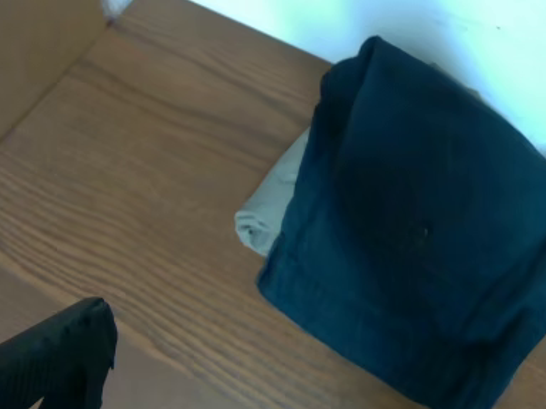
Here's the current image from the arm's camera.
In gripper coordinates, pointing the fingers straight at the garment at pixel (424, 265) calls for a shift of 2.9 in to the right and 6.9 in down.
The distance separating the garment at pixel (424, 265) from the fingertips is 11.8 in.
